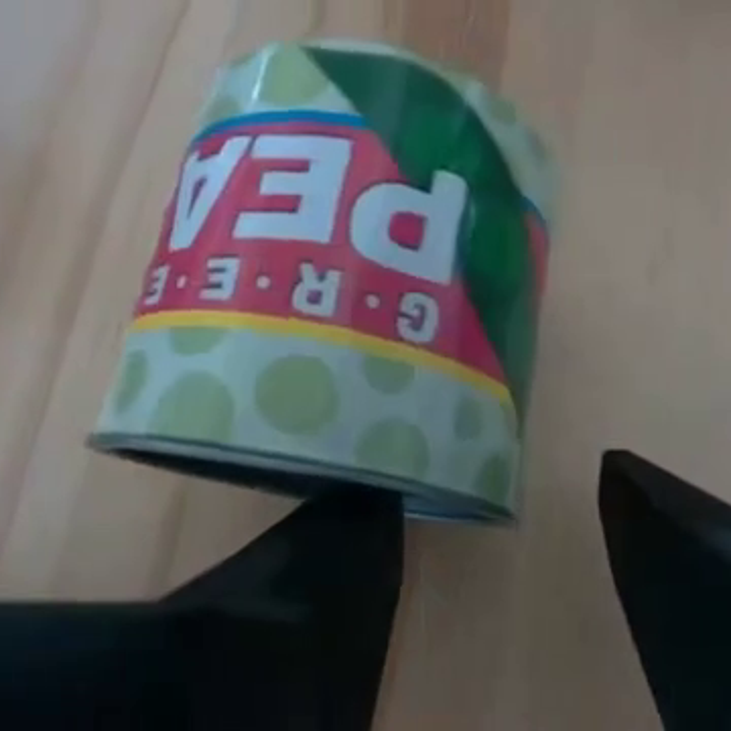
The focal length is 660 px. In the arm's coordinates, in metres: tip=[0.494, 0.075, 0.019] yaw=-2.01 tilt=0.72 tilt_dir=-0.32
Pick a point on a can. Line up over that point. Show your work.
Can: at (331, 344)
Going straight down, the gripper lands at: (515, 486)
Error right in the picture ≈ -0.020 m
Error up in the picture ≈ 0.007 m
Picture right, in the arm's axes = (cos(yaw), sin(yaw)) = (cos(-2.01), sin(-2.01)) = (-0.425, -0.905)
Picture up, in the arm's axes = (-sin(yaw), cos(yaw)) = (0.905, -0.425)
Move = error right * picture right + error up * picture up = -0.020 * (-0.425, -0.905) + 0.007 * (0.905, -0.425) = (0.015, 0.015) m
New position = tip + move = (0.494, 0.075) + (0.015, 0.015) = (0.509, 0.090) m
Distance to move = sqrt(0.015^2 + 0.015^2) = 0.021 m
Lined up already (within 0.02 m)? 0.021 >= 0.02, so no
